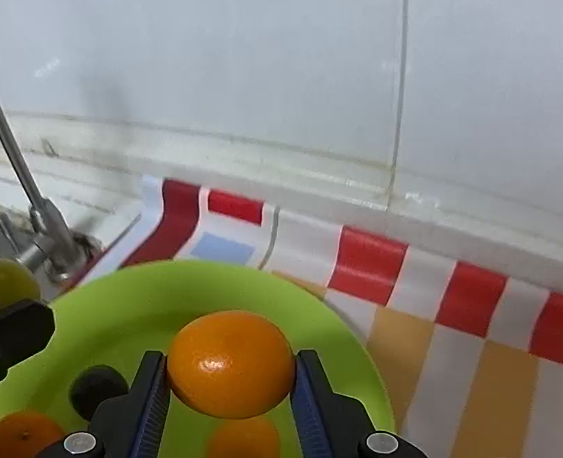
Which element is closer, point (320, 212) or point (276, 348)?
point (276, 348)

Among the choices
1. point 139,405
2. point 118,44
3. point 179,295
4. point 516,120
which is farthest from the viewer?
point 118,44

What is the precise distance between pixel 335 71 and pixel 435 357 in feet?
0.544

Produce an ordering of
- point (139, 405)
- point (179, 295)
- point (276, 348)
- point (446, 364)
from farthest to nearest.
point (179, 295), point (446, 364), point (276, 348), point (139, 405)

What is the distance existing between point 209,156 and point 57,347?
164 mm

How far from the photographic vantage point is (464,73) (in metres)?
0.192

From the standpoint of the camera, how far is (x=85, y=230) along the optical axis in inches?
12.52

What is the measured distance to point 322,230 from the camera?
0.884ft

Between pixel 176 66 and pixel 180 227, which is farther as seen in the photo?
pixel 180 227

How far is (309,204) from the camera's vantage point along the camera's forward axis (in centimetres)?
26.9

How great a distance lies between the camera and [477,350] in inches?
8.71

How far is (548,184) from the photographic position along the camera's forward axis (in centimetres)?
20.6

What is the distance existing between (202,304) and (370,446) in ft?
0.580

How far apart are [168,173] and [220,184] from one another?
0.149 feet

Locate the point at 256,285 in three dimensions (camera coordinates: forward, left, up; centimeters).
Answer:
(23.9, 1.4, -3.2)

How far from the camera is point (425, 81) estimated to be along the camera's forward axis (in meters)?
0.205

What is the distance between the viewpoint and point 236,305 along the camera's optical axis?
0.235 meters

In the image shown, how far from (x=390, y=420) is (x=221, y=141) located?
205 mm

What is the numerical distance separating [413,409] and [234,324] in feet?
0.450

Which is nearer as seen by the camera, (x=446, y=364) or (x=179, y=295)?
(x=446, y=364)

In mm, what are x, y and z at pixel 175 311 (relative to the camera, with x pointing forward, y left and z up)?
(238, 61, -47)

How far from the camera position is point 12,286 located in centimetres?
12.5

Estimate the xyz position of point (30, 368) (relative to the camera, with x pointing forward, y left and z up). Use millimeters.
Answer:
(202, 140, -78)
